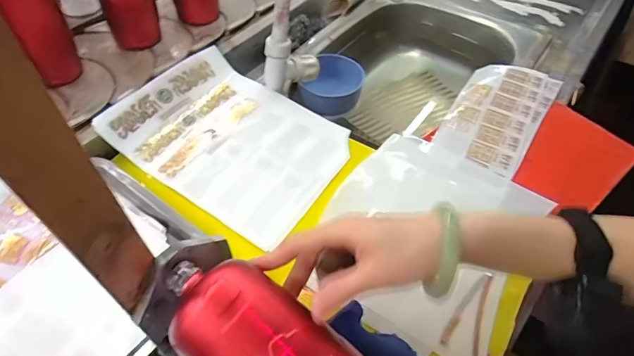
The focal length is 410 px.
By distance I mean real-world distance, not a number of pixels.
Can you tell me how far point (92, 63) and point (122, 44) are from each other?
54 millimetres

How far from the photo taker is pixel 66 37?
1.916 feet

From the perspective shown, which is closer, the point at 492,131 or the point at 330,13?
the point at 492,131

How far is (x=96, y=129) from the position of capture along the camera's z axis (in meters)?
0.53

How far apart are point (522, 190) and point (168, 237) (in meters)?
0.43

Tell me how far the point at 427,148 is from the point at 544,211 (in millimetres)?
160

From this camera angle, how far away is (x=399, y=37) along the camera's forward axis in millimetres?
864

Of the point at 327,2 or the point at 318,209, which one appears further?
the point at 327,2

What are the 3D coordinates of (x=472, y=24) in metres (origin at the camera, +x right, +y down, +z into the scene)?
(0.303, -0.299, 0.804)

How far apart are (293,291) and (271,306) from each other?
0.06 metres

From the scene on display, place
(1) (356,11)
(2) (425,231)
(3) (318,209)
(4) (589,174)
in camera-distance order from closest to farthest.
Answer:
(2) (425,231) → (3) (318,209) → (4) (589,174) → (1) (356,11)

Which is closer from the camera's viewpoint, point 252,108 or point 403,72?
point 252,108

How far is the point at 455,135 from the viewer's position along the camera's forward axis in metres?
0.58

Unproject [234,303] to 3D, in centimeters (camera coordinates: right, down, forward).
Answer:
(-5.7, 8.8, 28.8)

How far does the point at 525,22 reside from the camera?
79.2 centimetres

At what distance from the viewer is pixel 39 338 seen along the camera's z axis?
0.40 m

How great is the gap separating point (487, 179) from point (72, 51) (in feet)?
2.00

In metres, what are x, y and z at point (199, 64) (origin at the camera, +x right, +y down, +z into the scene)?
(-0.175, -0.168, 0.611)

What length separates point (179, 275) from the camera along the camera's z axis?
1.073ft

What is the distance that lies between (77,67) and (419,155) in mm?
516

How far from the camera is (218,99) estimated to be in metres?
0.62

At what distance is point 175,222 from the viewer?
1.543 ft

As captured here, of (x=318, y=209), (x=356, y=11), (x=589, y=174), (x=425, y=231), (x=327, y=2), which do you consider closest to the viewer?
(x=425, y=231)
